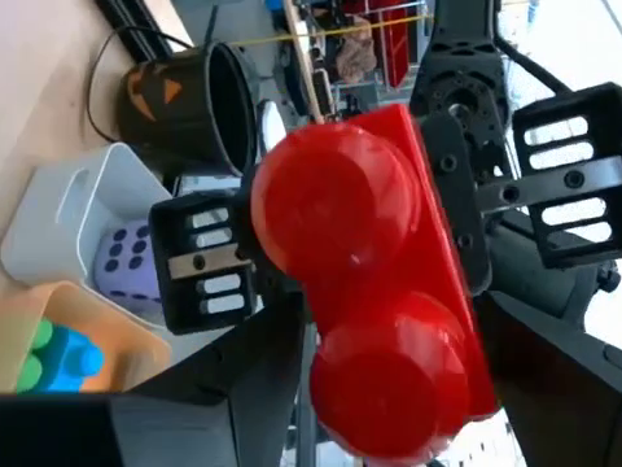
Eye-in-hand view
lateral delta fingertips to the purple die at (123, 247)
(Unit: metres) Answer: left by 0.257
Robot self-check: advance 0.2 m in gripper direction; still short of the purple die at (123, 247)? Answer: yes
